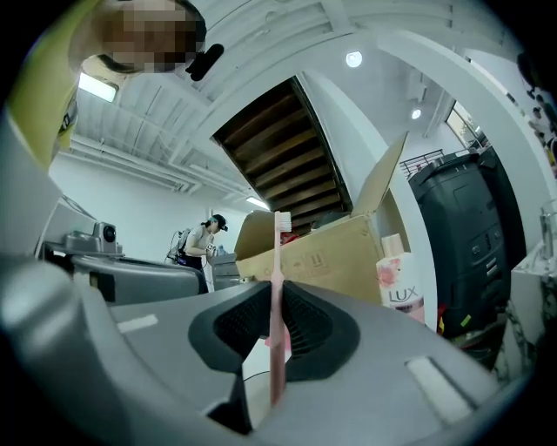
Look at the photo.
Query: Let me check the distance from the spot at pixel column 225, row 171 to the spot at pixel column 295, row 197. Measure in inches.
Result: 56.0
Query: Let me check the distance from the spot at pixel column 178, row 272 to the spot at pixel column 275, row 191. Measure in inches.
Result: 83.1
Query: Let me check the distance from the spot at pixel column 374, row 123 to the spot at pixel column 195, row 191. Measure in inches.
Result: 137.6
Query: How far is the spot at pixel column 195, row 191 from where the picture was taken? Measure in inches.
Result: 99.6
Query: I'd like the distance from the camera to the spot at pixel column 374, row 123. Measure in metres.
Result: 1.440
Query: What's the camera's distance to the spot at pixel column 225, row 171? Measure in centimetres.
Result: 235.4
